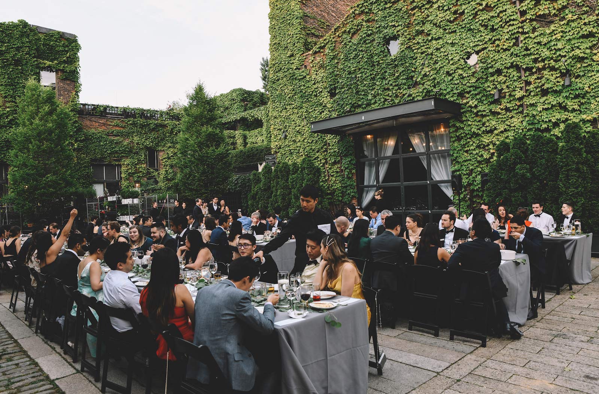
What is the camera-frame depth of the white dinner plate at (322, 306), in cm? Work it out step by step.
Edge pixels: (308, 305), (336, 305)
True size across the view ≈ 24.8 cm
Size in pixels = 336 − 308 = 28 px
Focal length ≈ 380 px
Depth = focal length × true size ÷ size in pixels = 380 × 24.8 ÷ 28 = 336.6 cm
